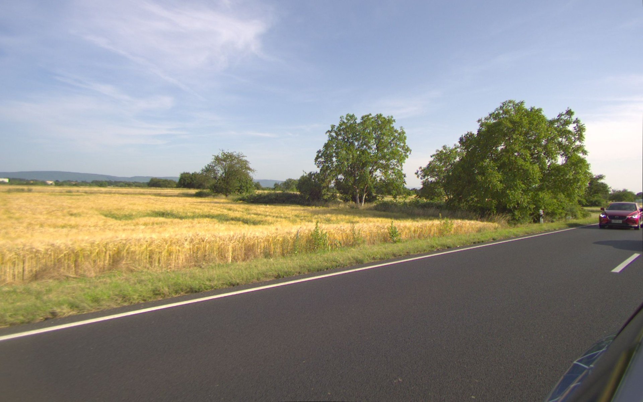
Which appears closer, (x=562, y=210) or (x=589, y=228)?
(x=589, y=228)

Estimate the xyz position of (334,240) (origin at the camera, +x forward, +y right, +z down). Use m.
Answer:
(12.08, 0.61, 1.52)

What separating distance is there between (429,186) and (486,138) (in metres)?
15.5

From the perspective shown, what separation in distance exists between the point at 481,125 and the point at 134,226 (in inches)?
1066

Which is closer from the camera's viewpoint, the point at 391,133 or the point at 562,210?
the point at 562,210

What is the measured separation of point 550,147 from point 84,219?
30366 mm

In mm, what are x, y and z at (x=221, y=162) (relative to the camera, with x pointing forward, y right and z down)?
(60155, -17268, -6024)

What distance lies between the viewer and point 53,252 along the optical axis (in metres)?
7.17

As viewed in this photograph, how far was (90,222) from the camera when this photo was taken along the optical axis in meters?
15.5

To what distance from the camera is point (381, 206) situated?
106 feet

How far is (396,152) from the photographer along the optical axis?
35725mm

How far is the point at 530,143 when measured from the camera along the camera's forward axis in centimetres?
2539

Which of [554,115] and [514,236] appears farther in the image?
[554,115]

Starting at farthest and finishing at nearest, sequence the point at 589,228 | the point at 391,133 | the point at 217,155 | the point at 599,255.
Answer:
1. the point at 217,155
2. the point at 391,133
3. the point at 589,228
4. the point at 599,255

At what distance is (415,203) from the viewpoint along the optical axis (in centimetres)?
3315

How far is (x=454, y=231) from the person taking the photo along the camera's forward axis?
677 inches

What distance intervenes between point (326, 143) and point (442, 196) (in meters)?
14.6

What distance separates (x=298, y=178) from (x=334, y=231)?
34668 millimetres

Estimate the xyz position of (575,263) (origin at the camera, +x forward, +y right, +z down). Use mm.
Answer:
(7892, 6131, 1506)

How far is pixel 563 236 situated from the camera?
1390cm

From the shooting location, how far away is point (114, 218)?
18.6 metres

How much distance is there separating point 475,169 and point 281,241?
72.6 ft

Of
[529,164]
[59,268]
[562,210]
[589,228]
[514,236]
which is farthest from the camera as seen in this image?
[562,210]
